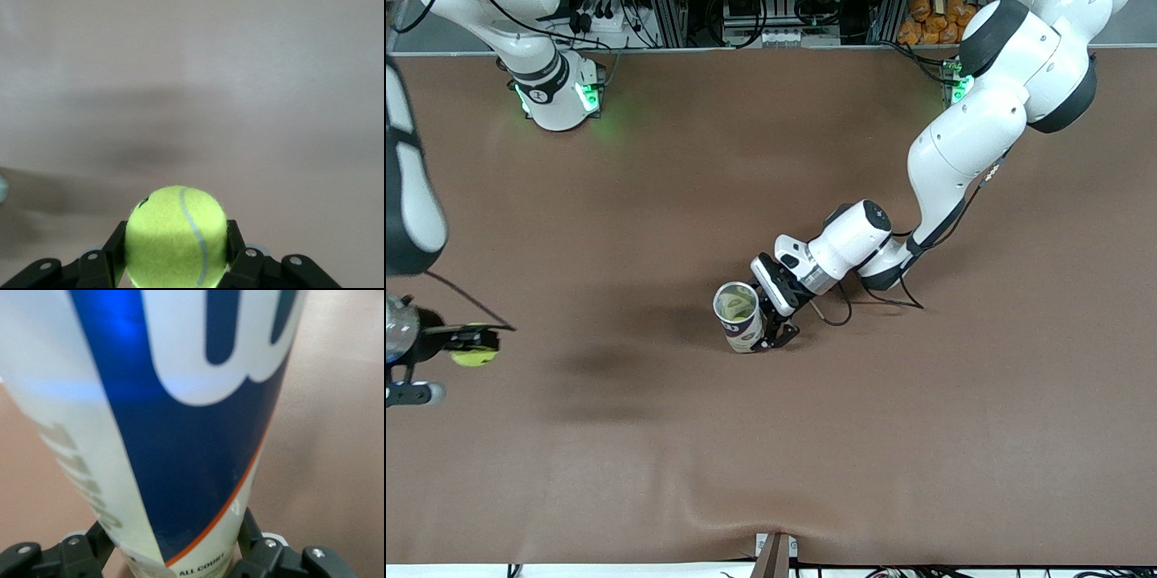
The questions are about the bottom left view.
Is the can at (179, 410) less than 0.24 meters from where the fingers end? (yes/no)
Yes.
